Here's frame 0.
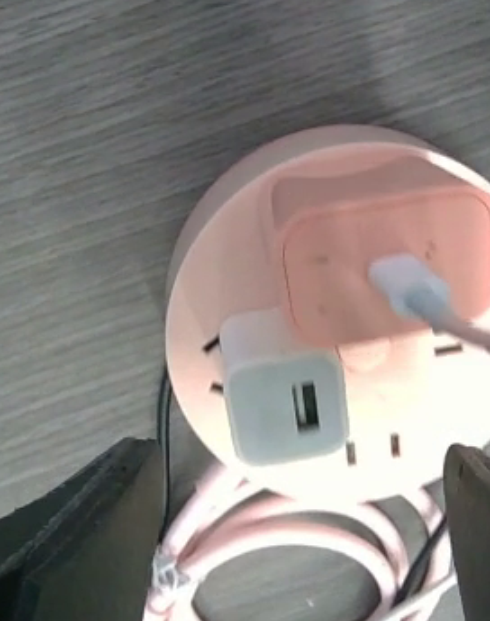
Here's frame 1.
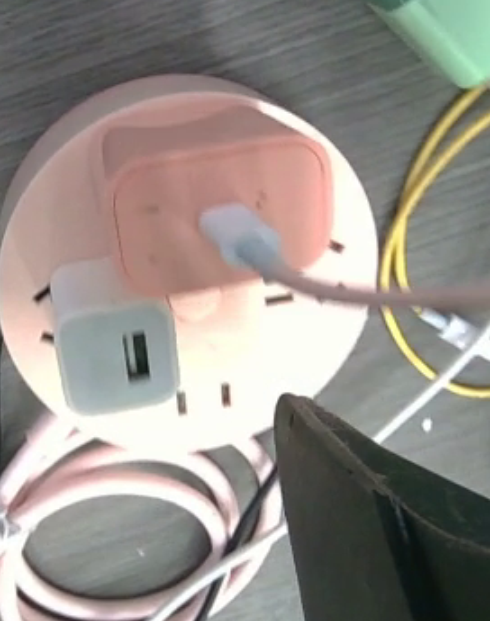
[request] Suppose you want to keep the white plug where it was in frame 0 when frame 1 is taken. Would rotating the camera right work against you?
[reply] Yes.
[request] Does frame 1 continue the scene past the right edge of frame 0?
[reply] Yes.
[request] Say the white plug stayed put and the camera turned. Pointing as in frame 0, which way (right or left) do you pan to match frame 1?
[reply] Right.
